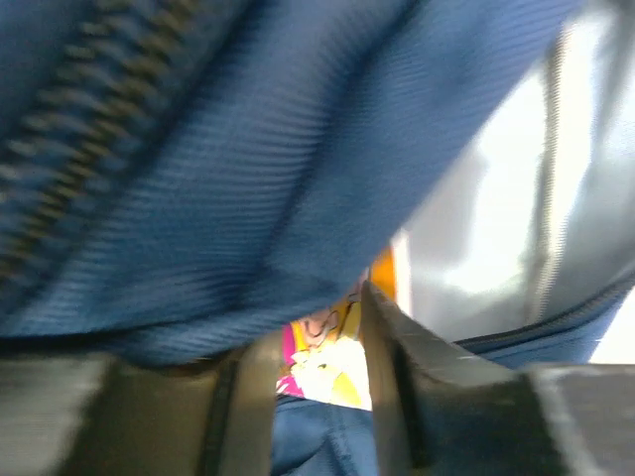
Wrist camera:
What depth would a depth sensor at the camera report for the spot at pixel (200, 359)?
~7.8 cm.
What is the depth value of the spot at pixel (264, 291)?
~9.1 cm.
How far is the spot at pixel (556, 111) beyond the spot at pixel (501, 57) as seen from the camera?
~2.7 cm.
